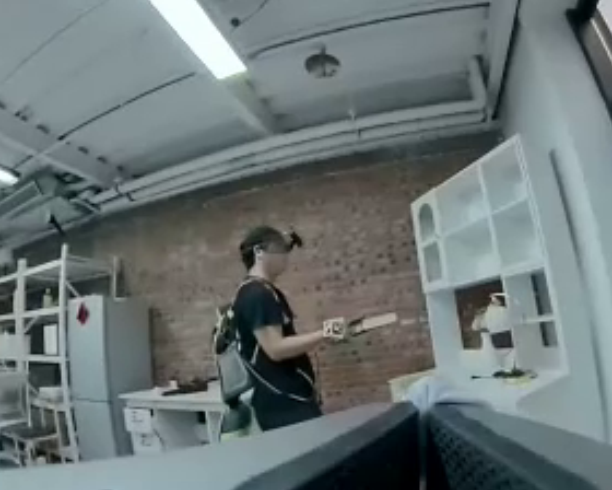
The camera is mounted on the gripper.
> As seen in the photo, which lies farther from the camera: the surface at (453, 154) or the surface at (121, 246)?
surface at (121, 246)
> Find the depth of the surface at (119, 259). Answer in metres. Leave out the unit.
3.65
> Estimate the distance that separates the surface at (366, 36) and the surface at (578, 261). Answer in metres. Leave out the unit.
1.88
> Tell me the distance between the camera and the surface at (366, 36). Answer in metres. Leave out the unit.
1.96
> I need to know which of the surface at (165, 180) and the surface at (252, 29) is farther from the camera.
surface at (165, 180)
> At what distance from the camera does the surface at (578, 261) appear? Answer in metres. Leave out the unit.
1.19
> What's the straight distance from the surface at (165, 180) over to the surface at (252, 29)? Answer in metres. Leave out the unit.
1.67
